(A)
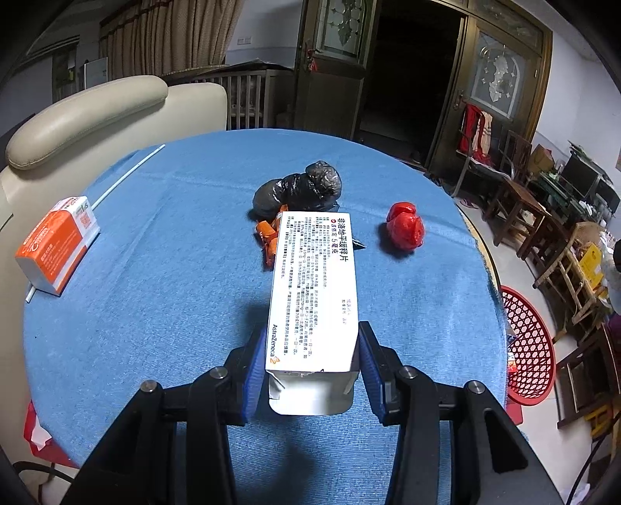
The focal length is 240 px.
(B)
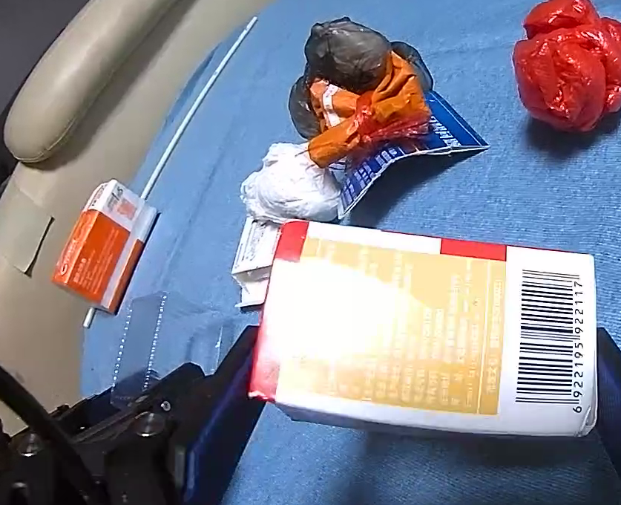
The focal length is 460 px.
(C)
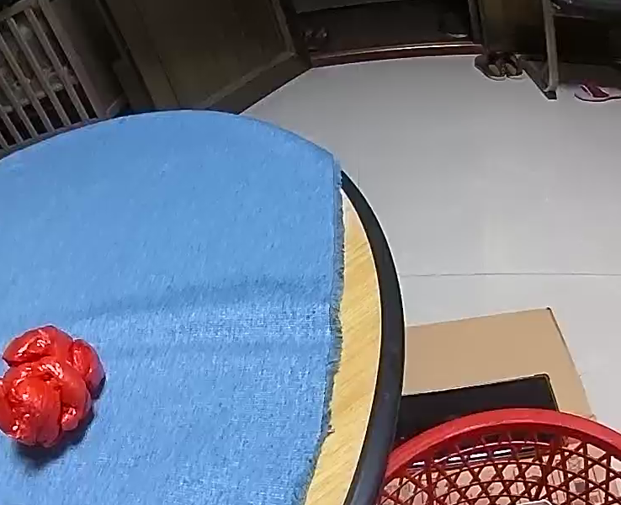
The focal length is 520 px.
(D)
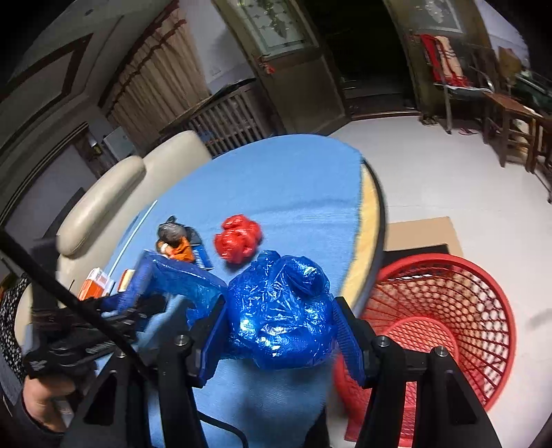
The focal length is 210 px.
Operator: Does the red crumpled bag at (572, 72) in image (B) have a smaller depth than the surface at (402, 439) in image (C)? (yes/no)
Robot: Yes
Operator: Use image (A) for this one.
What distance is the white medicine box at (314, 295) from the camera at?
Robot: 120 millimeters
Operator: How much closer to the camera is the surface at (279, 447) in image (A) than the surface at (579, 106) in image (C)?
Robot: 1674 millimeters
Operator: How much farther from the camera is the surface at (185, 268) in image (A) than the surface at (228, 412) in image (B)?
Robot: 148 millimeters
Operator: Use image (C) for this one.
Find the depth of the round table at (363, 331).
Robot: 283 millimeters
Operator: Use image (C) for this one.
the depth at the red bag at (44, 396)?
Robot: 234 millimeters
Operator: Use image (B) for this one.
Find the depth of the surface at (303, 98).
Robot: 283 millimeters
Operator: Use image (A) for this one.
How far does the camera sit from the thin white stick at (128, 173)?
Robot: 397 millimeters
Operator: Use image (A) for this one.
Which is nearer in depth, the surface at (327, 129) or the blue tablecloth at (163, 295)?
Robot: The blue tablecloth at (163, 295)
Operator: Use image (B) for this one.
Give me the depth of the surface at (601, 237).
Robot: 156 millimeters
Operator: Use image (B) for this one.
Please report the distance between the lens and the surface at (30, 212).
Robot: 651 millimeters
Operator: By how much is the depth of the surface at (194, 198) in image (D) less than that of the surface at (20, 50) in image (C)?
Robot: 1234 millimeters
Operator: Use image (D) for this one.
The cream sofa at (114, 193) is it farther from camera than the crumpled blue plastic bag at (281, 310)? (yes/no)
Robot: Yes
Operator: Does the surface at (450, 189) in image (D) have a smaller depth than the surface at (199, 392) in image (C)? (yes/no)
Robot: No
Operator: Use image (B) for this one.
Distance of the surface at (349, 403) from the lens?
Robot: 89 millimeters
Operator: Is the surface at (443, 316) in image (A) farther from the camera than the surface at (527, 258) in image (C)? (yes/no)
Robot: No
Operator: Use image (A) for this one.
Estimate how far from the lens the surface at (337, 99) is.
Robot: 1751 millimeters
